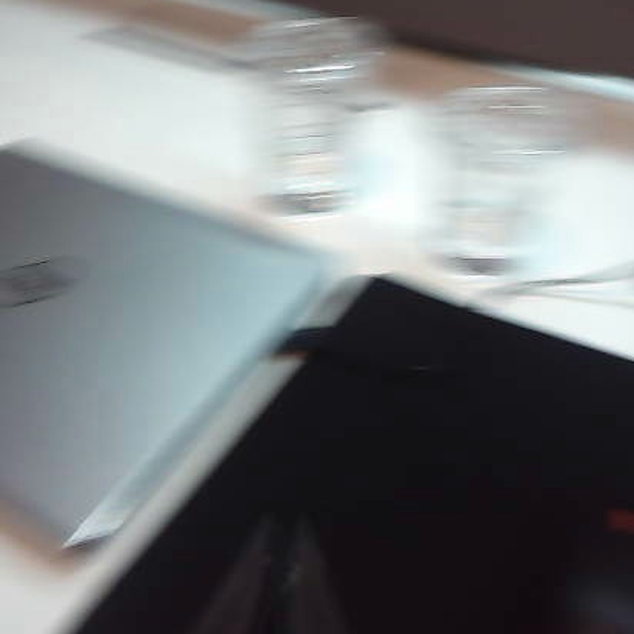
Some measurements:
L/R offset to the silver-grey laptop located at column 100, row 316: 5.9 inches left.
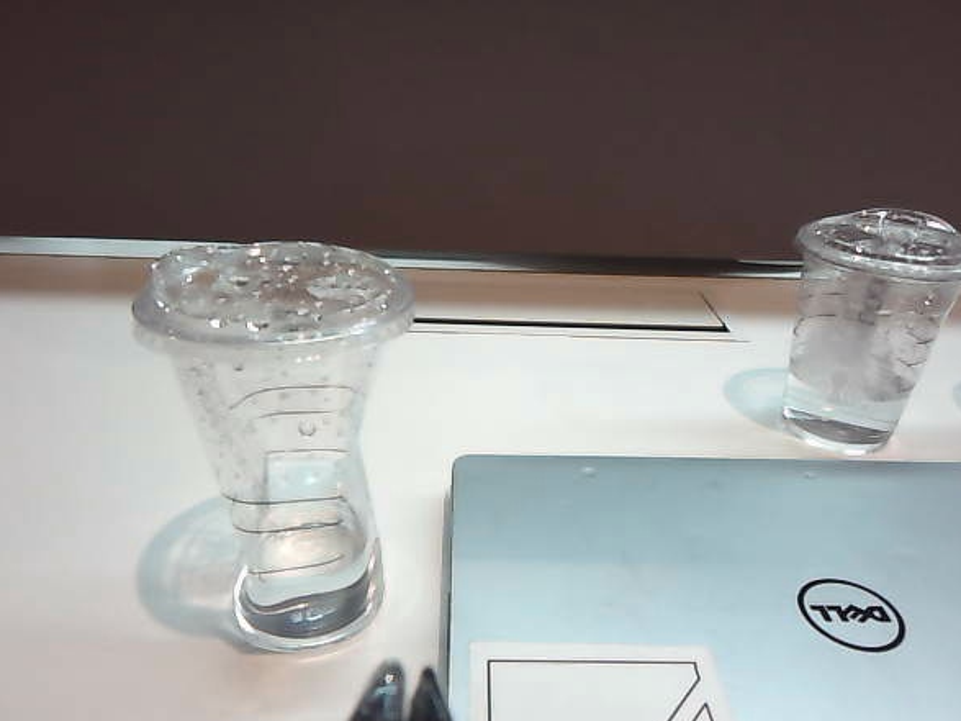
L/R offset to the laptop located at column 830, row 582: 6.3 inches right.
